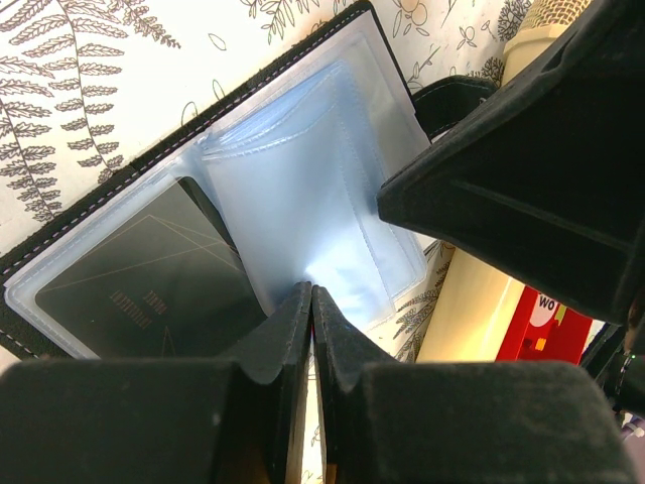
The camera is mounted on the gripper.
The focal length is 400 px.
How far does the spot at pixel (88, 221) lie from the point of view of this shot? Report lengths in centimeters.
about 11.1 cm
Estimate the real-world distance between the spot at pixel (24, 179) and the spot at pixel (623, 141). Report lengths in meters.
about 0.145 m
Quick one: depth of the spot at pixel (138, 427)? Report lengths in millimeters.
about 31 mm
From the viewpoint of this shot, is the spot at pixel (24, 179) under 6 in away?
yes
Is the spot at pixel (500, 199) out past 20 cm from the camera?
no
